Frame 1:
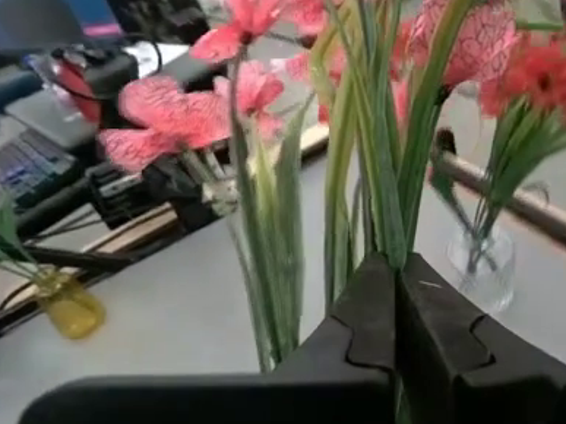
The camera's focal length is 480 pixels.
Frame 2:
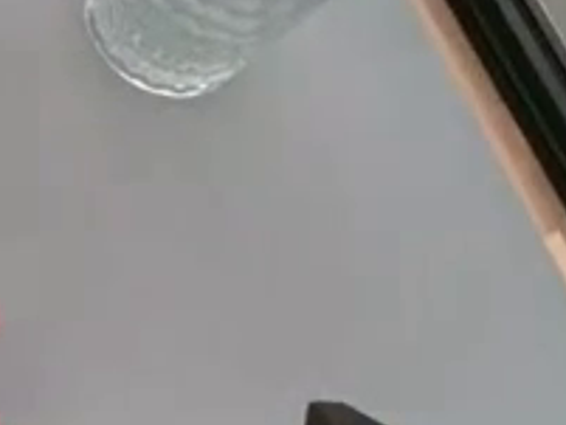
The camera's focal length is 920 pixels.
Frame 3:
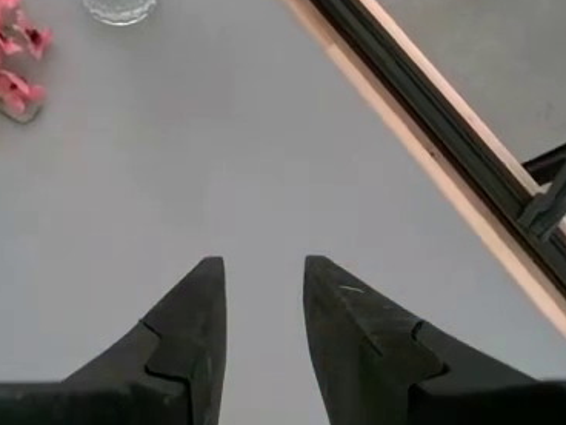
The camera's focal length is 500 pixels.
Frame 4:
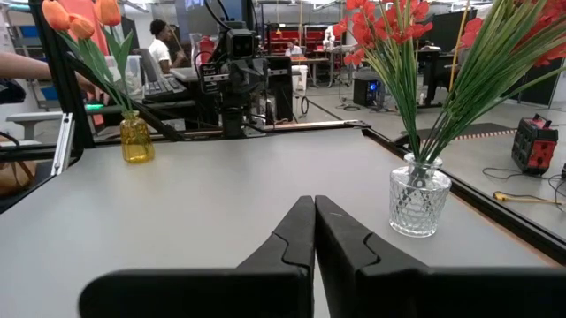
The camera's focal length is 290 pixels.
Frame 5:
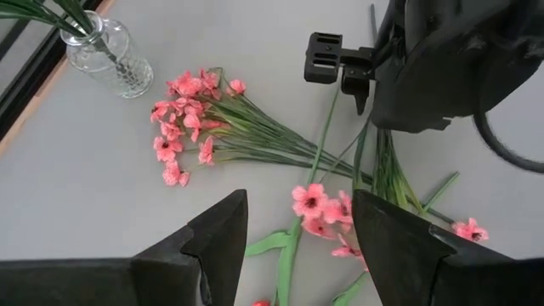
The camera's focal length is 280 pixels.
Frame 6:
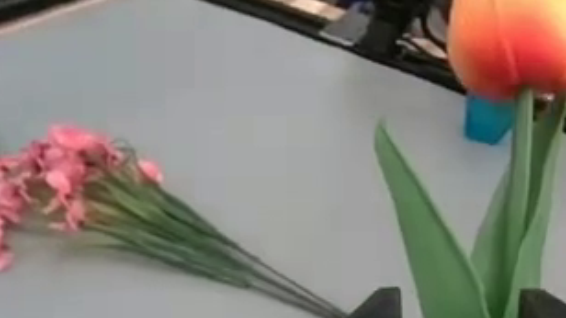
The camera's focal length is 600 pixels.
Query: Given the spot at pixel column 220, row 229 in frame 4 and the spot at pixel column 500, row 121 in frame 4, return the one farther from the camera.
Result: spot at pixel column 500, row 121 in frame 4
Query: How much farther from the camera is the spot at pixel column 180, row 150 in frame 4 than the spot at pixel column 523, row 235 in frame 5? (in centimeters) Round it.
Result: 42
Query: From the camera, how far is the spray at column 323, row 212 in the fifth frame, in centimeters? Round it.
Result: 29
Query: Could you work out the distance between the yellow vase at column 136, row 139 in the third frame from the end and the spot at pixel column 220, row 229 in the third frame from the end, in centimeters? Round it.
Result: 38
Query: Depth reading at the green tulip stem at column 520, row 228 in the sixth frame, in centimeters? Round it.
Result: 11
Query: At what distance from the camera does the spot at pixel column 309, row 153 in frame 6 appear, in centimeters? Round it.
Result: 61
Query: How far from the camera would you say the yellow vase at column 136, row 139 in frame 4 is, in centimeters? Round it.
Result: 65
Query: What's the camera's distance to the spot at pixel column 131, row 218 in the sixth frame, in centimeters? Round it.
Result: 48
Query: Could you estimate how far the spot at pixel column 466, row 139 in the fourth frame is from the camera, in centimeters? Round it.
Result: 377
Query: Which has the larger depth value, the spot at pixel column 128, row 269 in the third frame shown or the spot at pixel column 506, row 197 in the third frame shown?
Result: spot at pixel column 506, row 197 in the third frame shown
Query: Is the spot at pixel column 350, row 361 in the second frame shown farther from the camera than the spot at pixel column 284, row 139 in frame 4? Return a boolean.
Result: False
